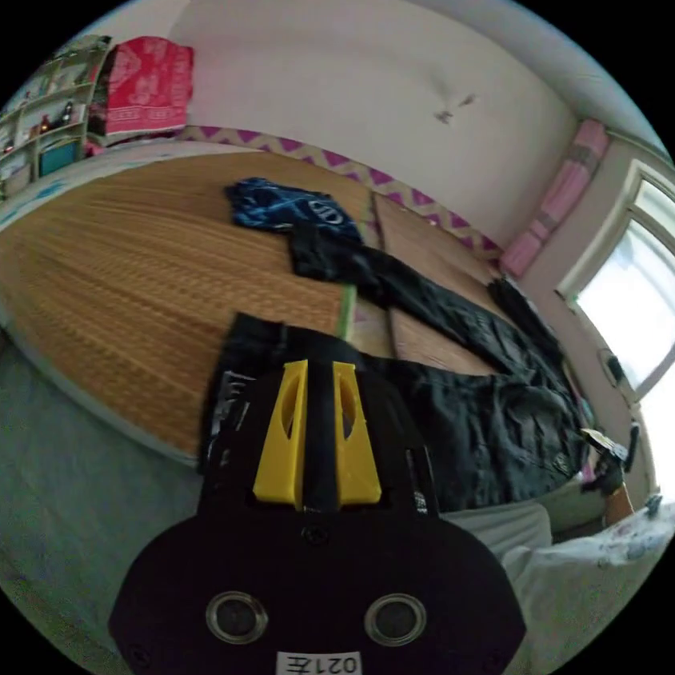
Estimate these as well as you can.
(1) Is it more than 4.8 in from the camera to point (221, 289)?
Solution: Yes.
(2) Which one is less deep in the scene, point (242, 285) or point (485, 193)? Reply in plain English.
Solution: Point (242, 285), by the look of it.
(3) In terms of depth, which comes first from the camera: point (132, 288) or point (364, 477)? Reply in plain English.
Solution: Point (364, 477) sits closer.
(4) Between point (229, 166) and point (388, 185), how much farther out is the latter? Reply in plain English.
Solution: 40.0 in behind.
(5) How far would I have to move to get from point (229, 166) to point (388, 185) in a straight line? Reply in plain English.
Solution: ~59.3 in
